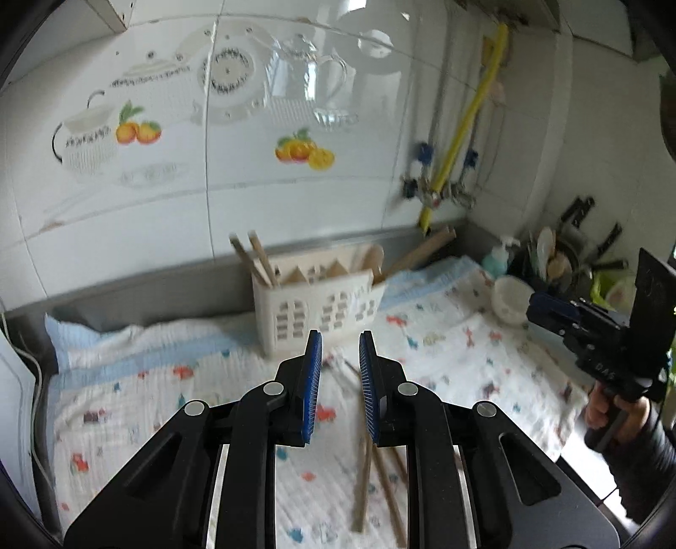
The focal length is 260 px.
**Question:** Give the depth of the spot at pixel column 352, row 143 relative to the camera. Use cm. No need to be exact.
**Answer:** Its depth is about 39 centimetres.

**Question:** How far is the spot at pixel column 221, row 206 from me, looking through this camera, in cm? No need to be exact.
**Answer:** Estimated at 34 centimetres.

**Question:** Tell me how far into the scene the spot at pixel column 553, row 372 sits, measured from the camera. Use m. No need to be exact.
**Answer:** The camera is 0.38 metres from the spot at pixel column 553, row 372.

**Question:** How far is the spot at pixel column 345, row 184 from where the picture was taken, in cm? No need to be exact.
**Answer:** It's about 43 centimetres away.

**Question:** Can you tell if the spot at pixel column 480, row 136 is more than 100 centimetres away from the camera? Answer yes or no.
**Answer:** no

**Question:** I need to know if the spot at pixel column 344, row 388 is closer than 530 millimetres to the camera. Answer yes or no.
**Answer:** yes

